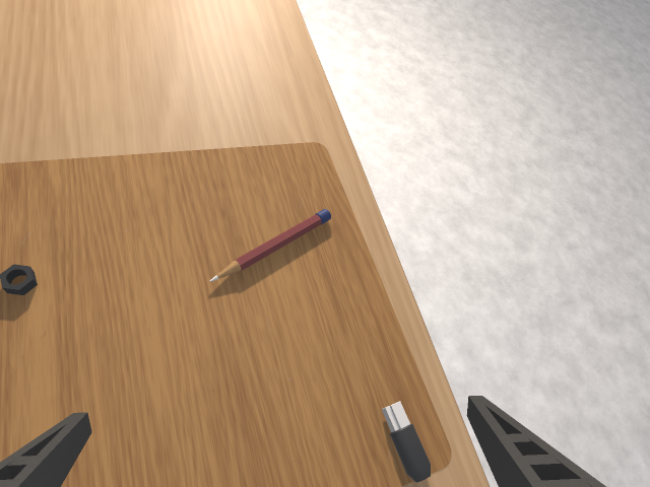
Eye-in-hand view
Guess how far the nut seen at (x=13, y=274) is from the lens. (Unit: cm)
25.9 centimetres

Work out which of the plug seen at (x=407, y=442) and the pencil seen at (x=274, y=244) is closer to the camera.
The plug

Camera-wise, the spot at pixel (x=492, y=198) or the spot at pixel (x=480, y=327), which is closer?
The spot at pixel (x=480, y=327)

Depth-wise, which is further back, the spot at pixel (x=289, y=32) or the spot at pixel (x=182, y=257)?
The spot at pixel (x=289, y=32)

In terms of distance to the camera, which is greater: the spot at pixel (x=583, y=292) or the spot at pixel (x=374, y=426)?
The spot at pixel (x=583, y=292)

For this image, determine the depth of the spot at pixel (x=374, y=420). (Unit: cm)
27.3 centimetres

